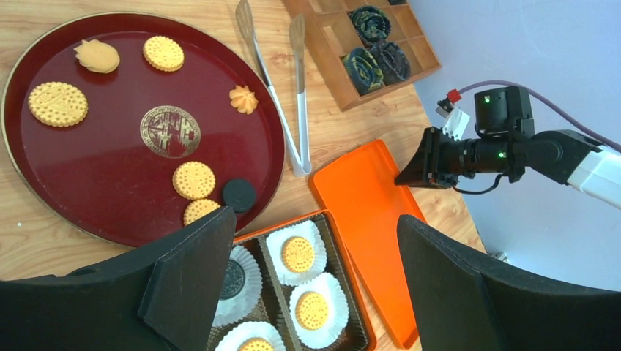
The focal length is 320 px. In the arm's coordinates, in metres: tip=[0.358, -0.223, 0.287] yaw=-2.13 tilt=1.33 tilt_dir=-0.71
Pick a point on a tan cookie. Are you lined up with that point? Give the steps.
Tan cookie: at (192, 177)
Going straight down, the gripper lands at: (185, 273)
Offset right in the image ≈ -0.015 m, after correcting for the viewing angle (in raw pixels, the point is right of the landing spot)
Offset up in the image ≈ 0.109 m
Image right, in the arm's axes = (cos(yaw), sin(yaw)) = (cos(-2.13), sin(-2.13)) = (-0.531, -0.848)
Image up, in the arm's axes = (-sin(yaw), cos(yaw)) = (0.848, -0.531)
Move = offset right × image right + offset up × image up = -0.015 × (-0.531, -0.848) + 0.109 × (0.848, -0.531) = (0.100, -0.045) m
Goal = tip + move = (0.358, -0.223) + (0.100, -0.045) = (0.458, -0.268) m
Length of the move = √(0.100² + (-0.045)²) = 0.110 m
Lined up (within 0.02 m)? 0.110 ≥ 0.02, so no
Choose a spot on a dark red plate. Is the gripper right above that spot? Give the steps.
Dark red plate: at (96, 166)
Going straight down, the gripper lands at: (185, 273)
Offset right in the image ≈ -0.114 m
Offset up in the image ≈ 0.100 m
Image right, in the arm's axes = (cos(yaw), sin(yaw)) = (cos(-2.13), sin(-2.13)) = (-0.531, -0.848)
Image up, in the arm's axes = (-sin(yaw), cos(yaw)) = (0.848, -0.531)
Move = offset right × image right + offset up × image up = -0.114 × (-0.531, -0.848) + 0.100 × (0.848, -0.531) = (0.145, 0.044) m
Goal = tip + move = (0.358, -0.223) + (0.145, 0.044) = (0.503, -0.179) m
Length of the move = √(0.145² + 0.044²) = 0.152 m
Lined up (within 0.02 m)? 0.152 ≥ 0.02, so no
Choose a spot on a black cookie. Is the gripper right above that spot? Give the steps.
Black cookie: at (238, 191)
Going straight down, the gripper lands at: (185, 273)
Offset right in the image ≈ 0.044 m
Offset up in the image ≈ 0.104 m
Image right, in the arm's axes = (cos(yaw), sin(yaw)) = (cos(-2.13), sin(-2.13)) = (-0.531, -0.848)
Image up, in the arm's axes = (-sin(yaw), cos(yaw)) = (0.848, -0.531)
Move = offset right × image right + offset up × image up = 0.044 × (-0.531, -0.848) + 0.104 × (0.848, -0.531) = (0.065, -0.093) m
Goal = tip + move = (0.358, -0.223) + (0.065, -0.093) = (0.423, -0.316) m
Length of the move = √(0.065² + (-0.093)²) = 0.113 m
Lined up (within 0.02 m)? 0.113 ≥ 0.02, so no
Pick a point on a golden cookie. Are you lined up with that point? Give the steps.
Golden cookie: at (57, 100)
Going straight down, the gripper lands at: (185, 273)
Offset right in the image ≈ -0.163 m
Offset up in the image ≈ 0.155 m
Image right, in the arm's axes = (cos(yaw), sin(yaw)) = (cos(-2.13), sin(-2.13)) = (-0.531, -0.848)
Image up, in the arm's axes = (-sin(yaw), cos(yaw)) = (0.848, -0.531)
Move = offset right × image right + offset up × image up = -0.163 × (-0.531, -0.848) + 0.155 × (0.848, -0.531) = (0.218, 0.056) m
Goal = tip + move = (0.358, -0.223) + (0.218, 0.056) = (0.576, -0.167) m
Length of the move = √(0.218² + 0.056²) = 0.225 m
Lined up (within 0.02 m)? 0.225 ≥ 0.02, so no
